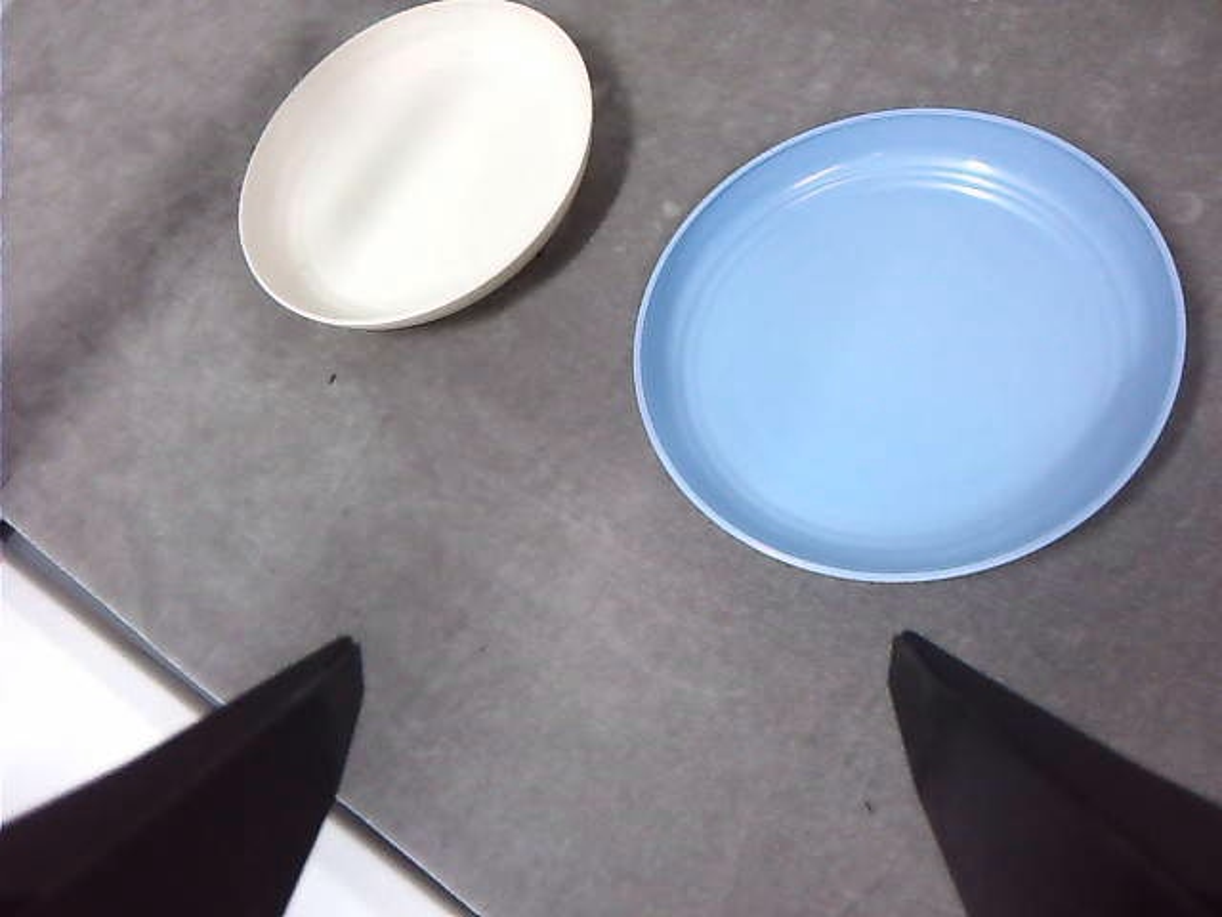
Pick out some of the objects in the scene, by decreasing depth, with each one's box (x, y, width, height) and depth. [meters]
white oval bowl: [239, 0, 353, 331], 0.466 m
blue plate: [634, 109, 552, 472], 0.344 m

